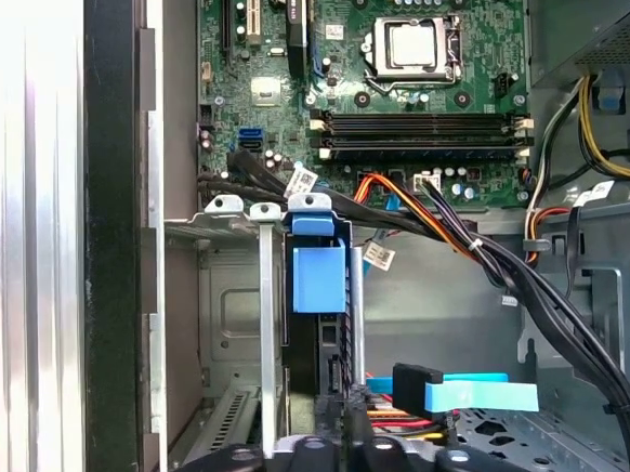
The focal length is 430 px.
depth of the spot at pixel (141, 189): 15.7 cm
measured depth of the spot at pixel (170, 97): 24.2 cm
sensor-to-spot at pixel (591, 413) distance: 25.7 cm
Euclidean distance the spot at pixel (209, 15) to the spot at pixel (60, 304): 24.4 cm
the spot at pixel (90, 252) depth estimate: 15.1 cm
